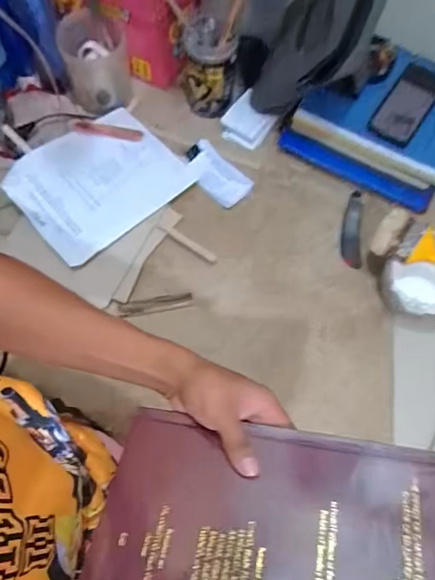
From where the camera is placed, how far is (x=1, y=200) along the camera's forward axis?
0.782 meters

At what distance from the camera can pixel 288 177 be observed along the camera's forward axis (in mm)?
839

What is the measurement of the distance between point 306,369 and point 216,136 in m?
0.471

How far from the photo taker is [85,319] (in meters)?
0.383

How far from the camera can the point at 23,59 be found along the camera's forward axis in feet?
2.932

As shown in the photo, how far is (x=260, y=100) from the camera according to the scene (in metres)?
0.874

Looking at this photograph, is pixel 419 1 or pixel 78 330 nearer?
pixel 78 330

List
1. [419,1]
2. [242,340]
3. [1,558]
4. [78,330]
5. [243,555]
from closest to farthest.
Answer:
[1,558] → [243,555] → [78,330] → [242,340] → [419,1]

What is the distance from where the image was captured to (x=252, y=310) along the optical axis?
2.347ft

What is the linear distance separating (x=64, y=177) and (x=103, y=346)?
1.649 ft

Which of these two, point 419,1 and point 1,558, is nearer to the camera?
point 1,558

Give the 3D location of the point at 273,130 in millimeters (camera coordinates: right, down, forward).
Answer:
(105, -288, 878)

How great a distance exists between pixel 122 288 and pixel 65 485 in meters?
0.421

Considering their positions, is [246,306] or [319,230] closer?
[246,306]

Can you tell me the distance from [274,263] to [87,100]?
488 mm

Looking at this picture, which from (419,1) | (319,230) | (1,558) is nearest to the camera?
(1,558)

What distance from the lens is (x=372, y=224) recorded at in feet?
2.563

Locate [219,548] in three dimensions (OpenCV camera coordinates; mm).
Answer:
(1, 196, 289)

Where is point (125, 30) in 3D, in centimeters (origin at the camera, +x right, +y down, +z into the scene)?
(-16.4, -43.8, 83.7)

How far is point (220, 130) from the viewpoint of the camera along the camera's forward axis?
0.861 metres

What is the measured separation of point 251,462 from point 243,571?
0.269ft

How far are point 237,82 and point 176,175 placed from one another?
8.15 inches

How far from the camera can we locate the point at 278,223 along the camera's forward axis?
79.4 centimetres
